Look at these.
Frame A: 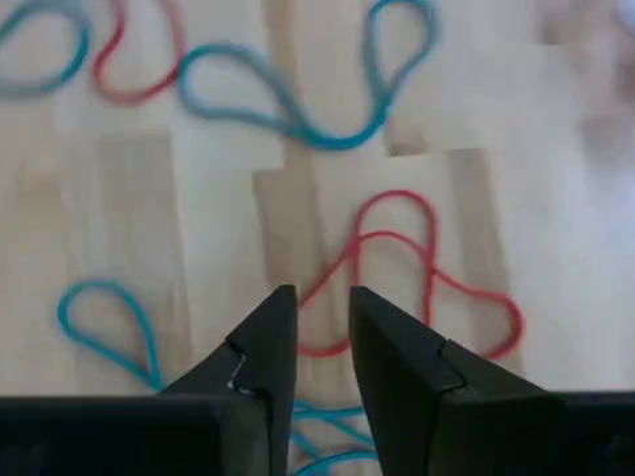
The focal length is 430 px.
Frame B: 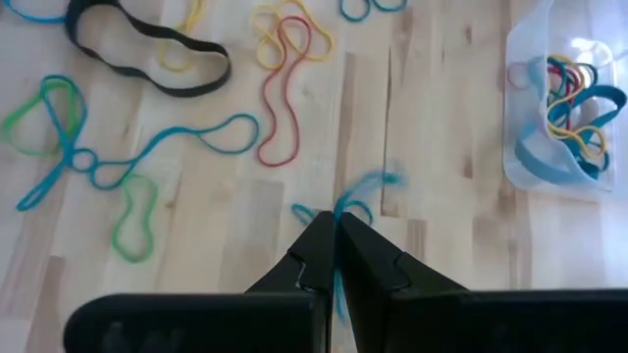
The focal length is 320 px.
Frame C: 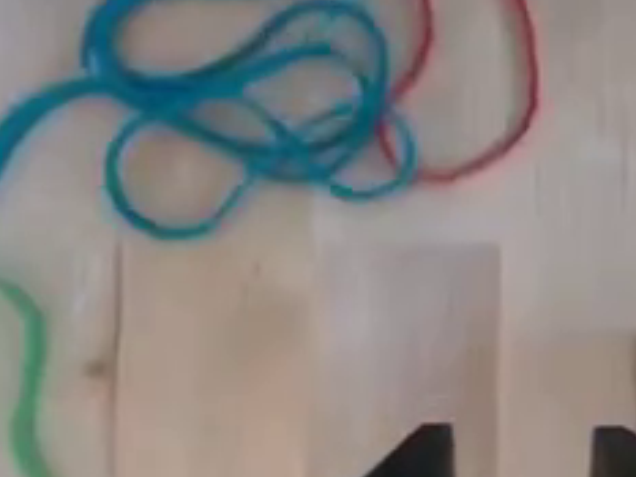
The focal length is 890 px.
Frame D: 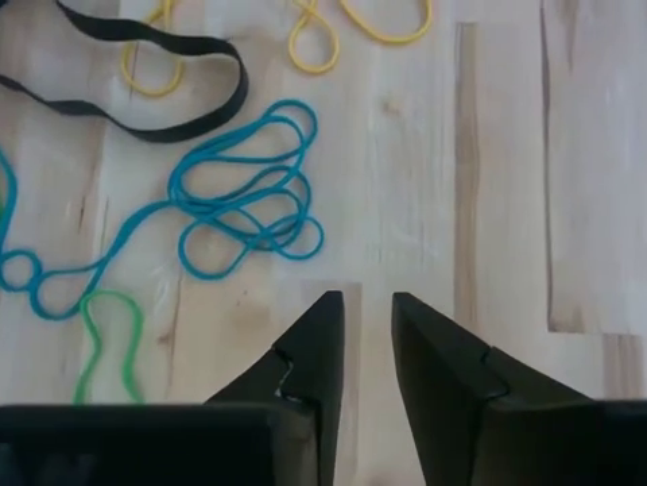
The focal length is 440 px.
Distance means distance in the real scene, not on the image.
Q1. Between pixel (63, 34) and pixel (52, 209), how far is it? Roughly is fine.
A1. approx 4 in

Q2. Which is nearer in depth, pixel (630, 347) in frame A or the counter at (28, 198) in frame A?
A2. The counter at (28, 198) in frame A is closer to the camera.

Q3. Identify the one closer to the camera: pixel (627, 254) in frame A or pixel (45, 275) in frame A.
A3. I'd say pixel (45, 275) in frame A.

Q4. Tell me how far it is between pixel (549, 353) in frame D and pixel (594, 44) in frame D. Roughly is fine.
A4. 6 in

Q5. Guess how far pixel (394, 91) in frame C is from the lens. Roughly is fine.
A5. Depth: 8 in.

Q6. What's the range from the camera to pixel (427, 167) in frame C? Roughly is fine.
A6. Maybe 8 in.

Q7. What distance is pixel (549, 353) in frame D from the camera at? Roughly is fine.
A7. That's 8 in.

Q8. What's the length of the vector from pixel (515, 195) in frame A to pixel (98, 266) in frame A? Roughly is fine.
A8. It comes to 7 in.

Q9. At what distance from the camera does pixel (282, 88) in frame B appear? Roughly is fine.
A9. The camera is 12 in from pixel (282, 88) in frame B.

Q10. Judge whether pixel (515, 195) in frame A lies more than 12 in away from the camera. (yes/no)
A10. No

